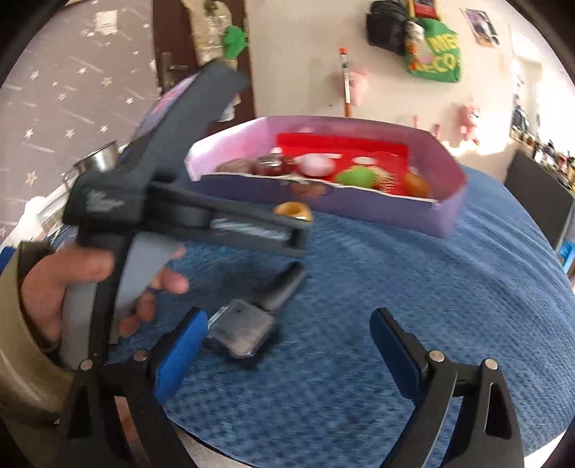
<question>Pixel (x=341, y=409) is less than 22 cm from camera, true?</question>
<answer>Yes</answer>
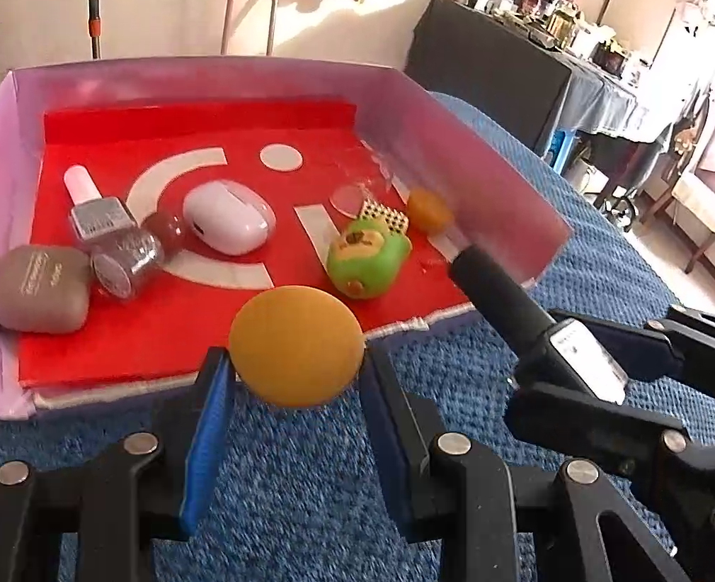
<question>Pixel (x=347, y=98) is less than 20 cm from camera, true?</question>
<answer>No</answer>
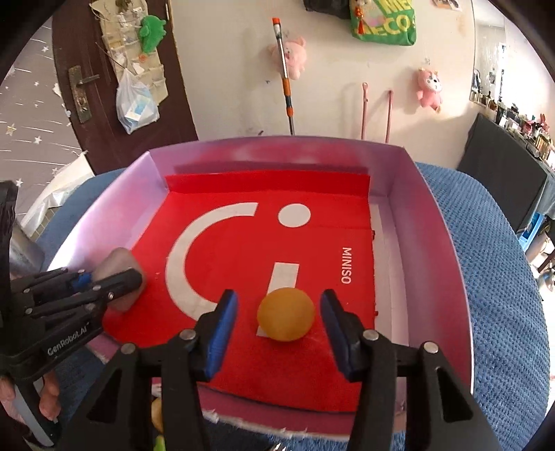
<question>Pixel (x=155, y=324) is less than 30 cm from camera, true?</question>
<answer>Yes</answer>
